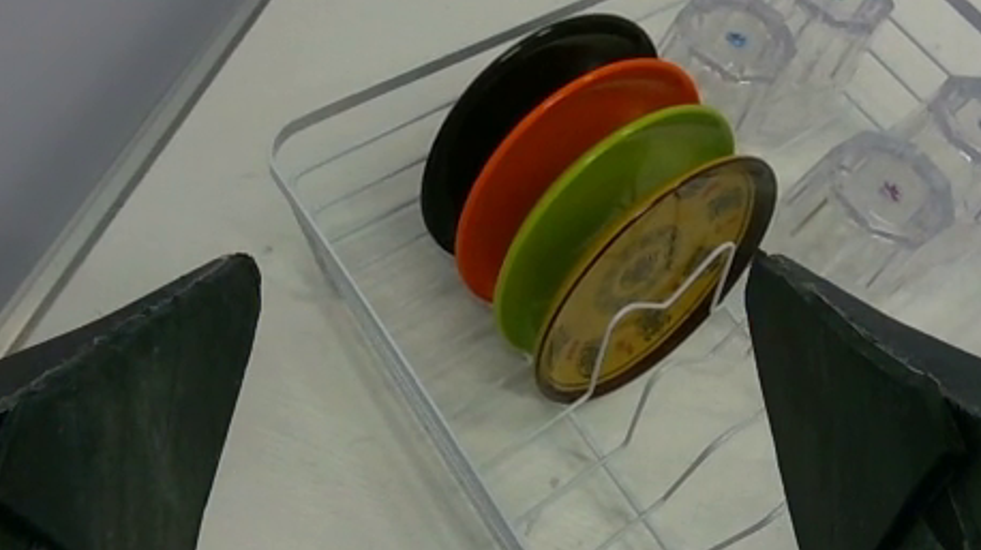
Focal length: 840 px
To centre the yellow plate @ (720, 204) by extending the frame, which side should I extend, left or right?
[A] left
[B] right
[B] right
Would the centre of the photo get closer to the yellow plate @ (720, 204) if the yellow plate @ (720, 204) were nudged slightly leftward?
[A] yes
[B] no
[A] yes
